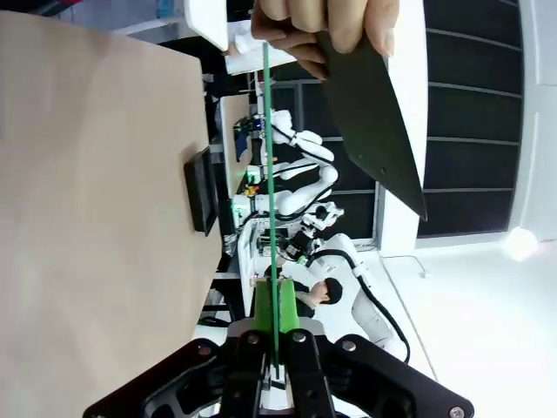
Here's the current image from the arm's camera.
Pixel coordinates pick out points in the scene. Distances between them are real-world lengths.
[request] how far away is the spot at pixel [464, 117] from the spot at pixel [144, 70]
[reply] 5.33 m
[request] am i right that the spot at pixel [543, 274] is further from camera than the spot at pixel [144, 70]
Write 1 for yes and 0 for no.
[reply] 1
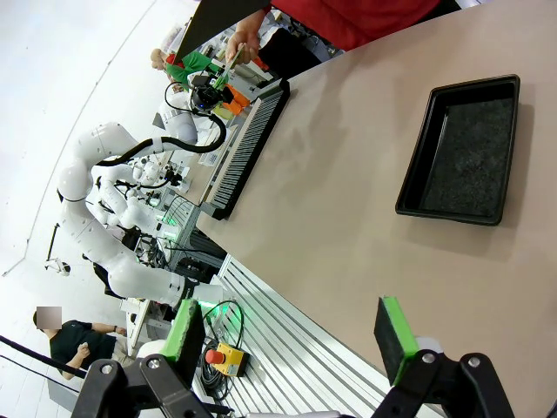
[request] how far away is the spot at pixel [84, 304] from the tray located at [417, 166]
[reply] 5.01 m
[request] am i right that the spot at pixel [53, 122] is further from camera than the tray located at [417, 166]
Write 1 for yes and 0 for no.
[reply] 1
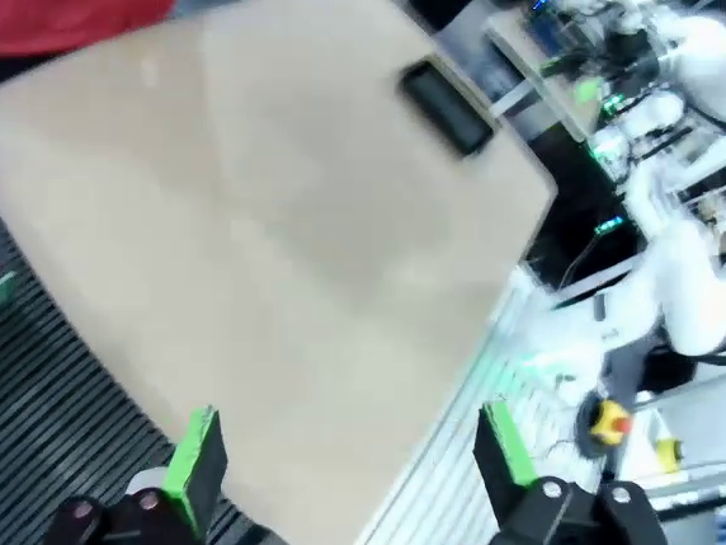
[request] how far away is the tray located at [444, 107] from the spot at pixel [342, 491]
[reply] 0.64 m
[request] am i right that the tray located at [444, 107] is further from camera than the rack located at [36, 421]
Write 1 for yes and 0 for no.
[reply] 1
